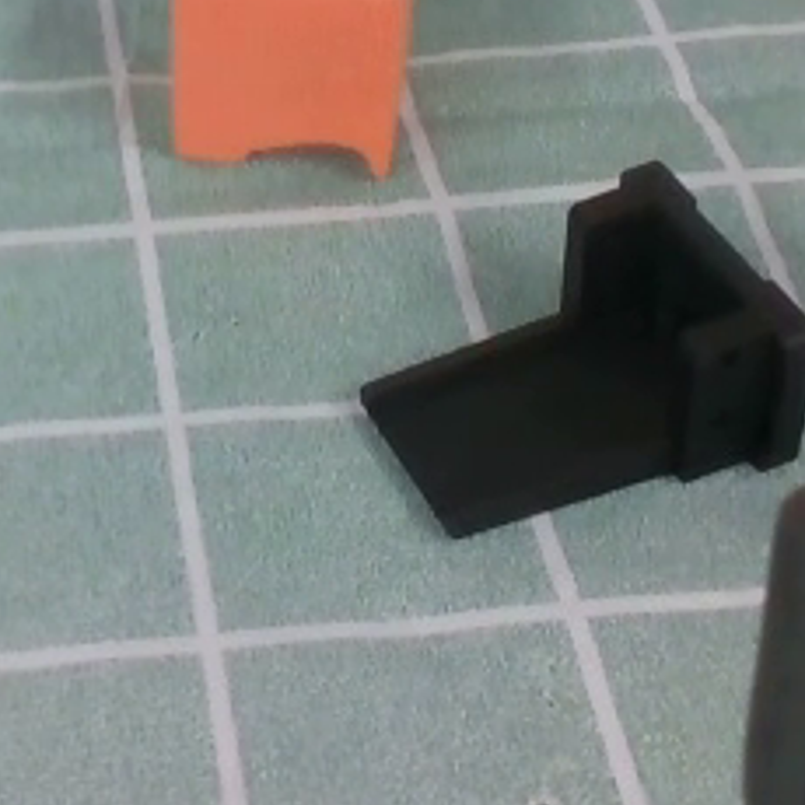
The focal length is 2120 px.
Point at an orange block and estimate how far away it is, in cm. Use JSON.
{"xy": [295, 15], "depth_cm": 33.0}
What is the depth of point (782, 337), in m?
0.28
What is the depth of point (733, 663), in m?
0.28
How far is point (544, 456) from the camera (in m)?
0.30
